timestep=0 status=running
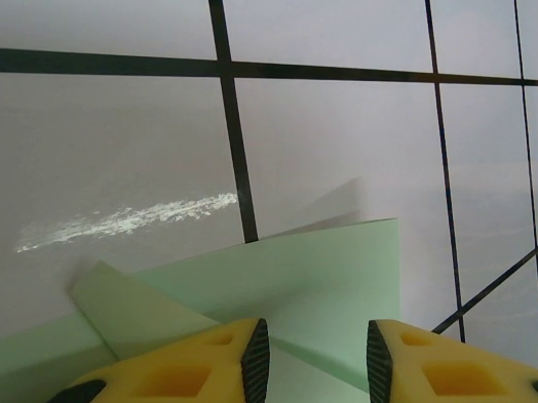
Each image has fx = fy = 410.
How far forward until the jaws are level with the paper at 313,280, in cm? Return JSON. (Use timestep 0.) {"result_cm": 2.3}
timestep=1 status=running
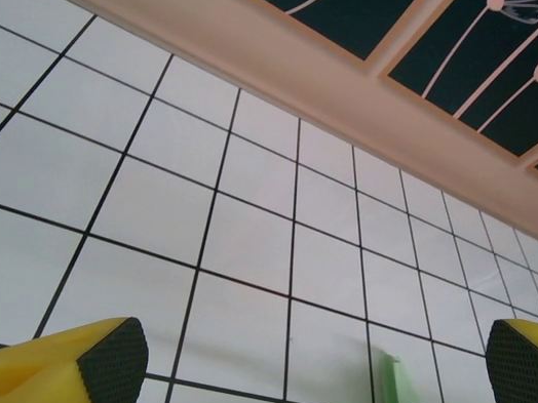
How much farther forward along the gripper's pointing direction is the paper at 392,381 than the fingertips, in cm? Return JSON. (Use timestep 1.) {"result_cm": 21.8}
